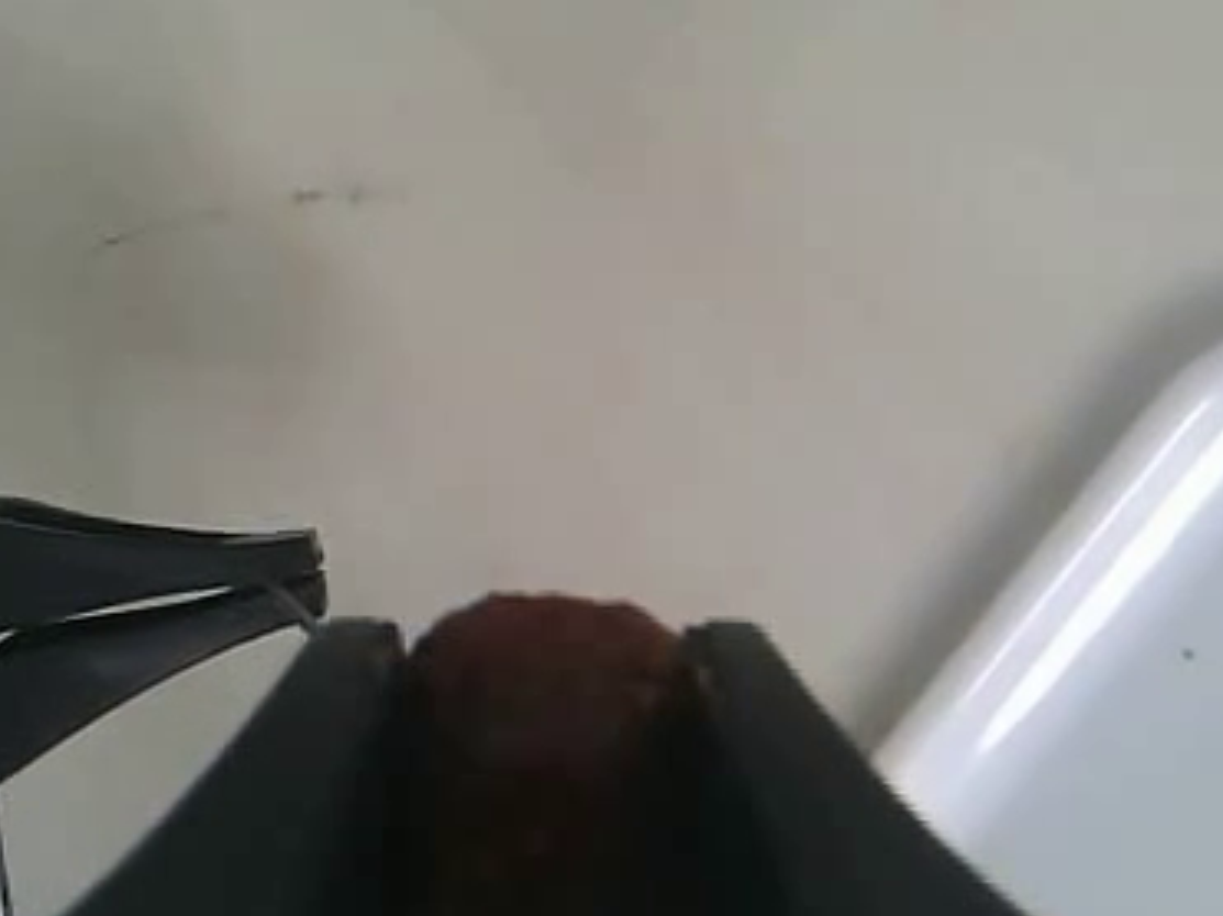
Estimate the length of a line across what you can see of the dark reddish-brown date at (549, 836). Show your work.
True size ~ 1.9 cm
Endpoints: (395, 826), (688, 846)
Size in the image = sqrt((688 - 395)**2 + (846 - 826)**2) = 294 px
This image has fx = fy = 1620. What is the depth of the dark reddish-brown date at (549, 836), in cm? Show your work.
Distance = focal length * true size / size in the image = 1620 * 1.9 / 294 = 10.5 cm
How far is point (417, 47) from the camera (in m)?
0.462
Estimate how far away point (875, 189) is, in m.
0.330
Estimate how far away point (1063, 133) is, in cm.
30.2
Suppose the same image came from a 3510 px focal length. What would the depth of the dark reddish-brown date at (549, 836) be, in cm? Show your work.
Distance = focal length * true size / size in the image = 3510 * 1.9 / 294 = 22.7 cm
